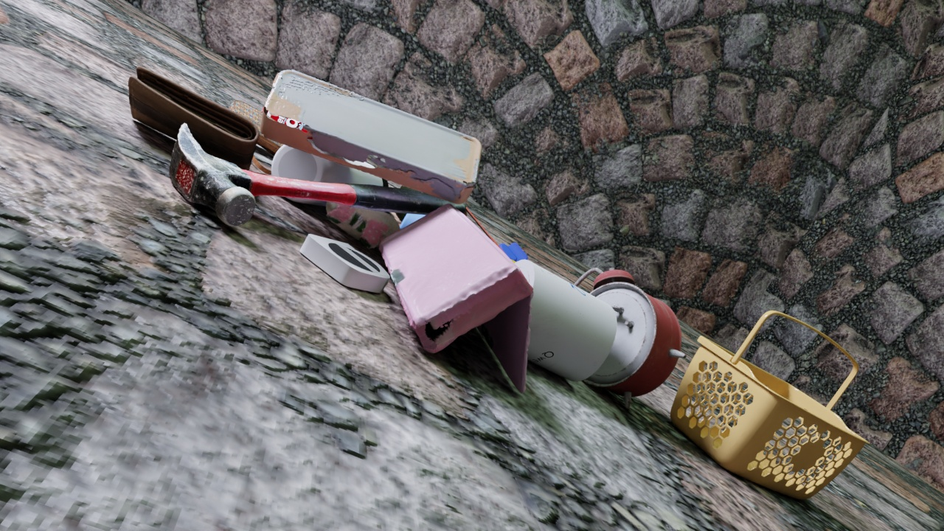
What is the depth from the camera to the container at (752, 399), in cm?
72.7
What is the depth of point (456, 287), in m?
0.544
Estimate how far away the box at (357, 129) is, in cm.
70.1
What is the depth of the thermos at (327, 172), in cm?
82.2
